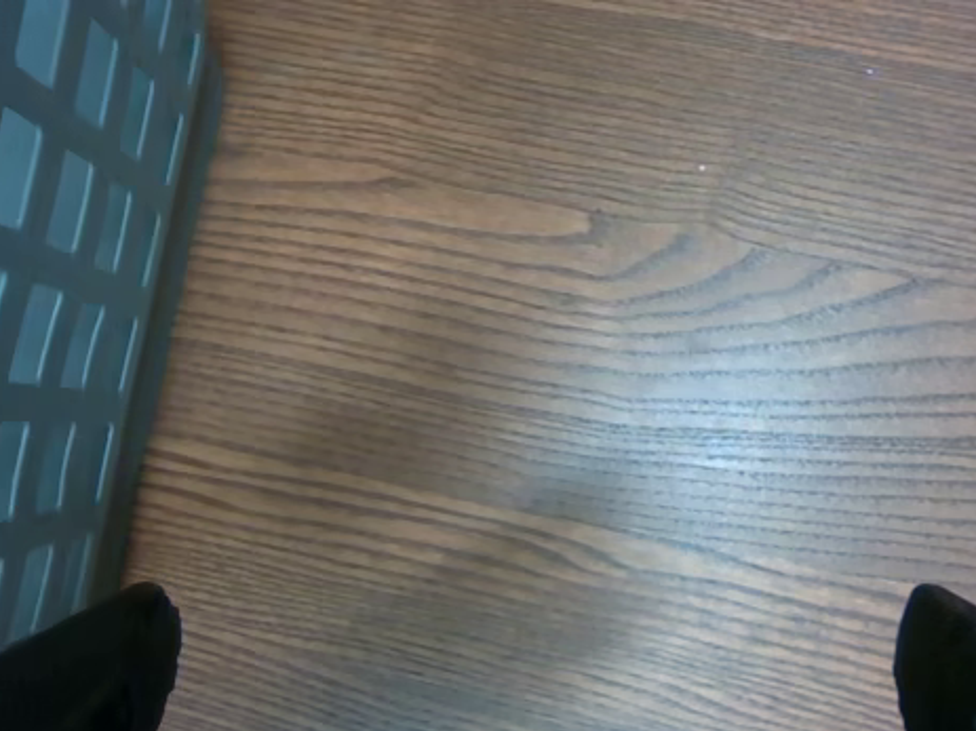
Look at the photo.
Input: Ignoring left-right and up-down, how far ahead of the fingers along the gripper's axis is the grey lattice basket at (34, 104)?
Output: ~4 in.
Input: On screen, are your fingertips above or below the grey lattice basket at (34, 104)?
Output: Below.
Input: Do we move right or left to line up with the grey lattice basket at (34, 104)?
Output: Left.
